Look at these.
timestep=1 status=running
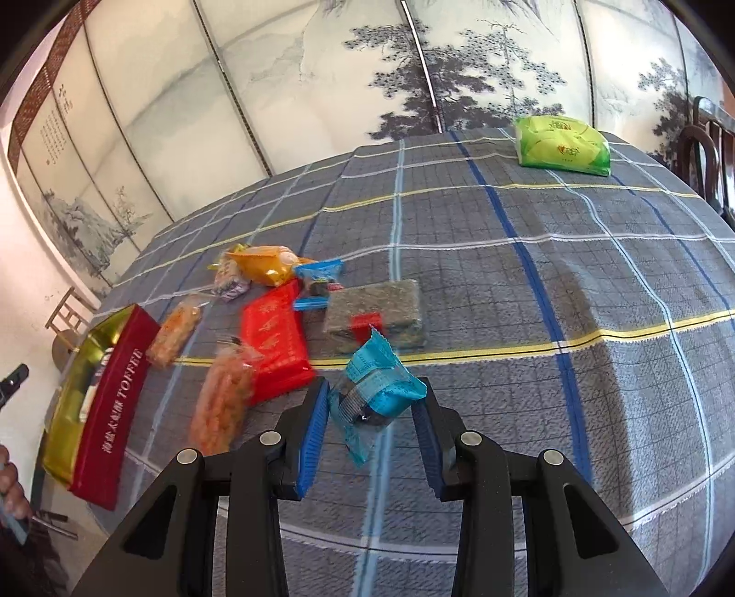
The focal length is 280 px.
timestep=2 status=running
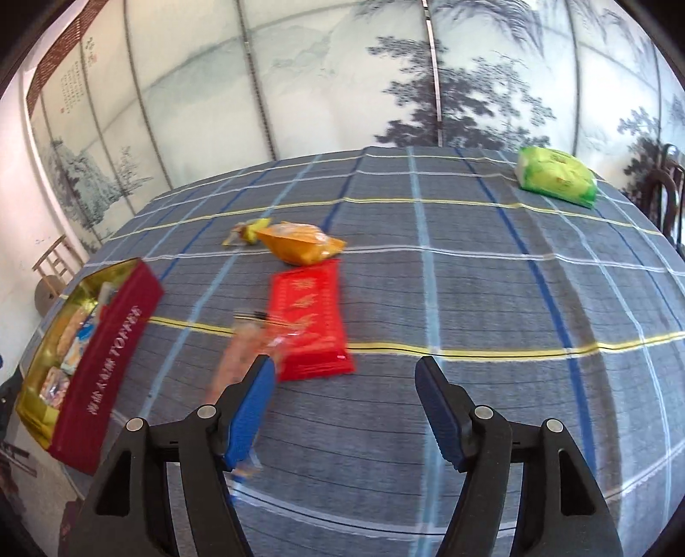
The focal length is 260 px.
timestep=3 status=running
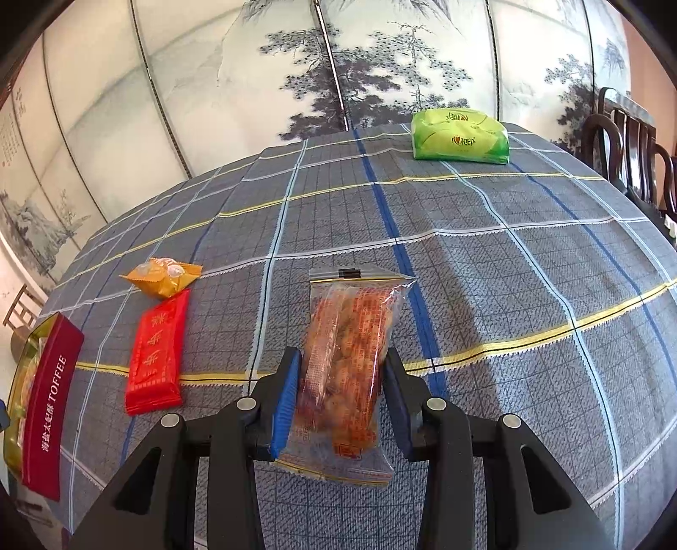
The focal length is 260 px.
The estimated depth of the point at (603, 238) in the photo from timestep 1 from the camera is 0.181m.
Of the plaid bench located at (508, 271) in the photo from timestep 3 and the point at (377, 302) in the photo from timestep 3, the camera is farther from the plaid bench located at (508, 271) in the photo from timestep 3.
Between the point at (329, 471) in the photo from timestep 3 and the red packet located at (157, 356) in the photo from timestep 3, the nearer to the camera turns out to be the point at (329, 471) in the photo from timestep 3.
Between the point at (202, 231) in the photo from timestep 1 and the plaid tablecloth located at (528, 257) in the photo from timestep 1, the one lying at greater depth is the point at (202, 231) in the photo from timestep 1.
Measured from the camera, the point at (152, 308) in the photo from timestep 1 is 0.335m away.
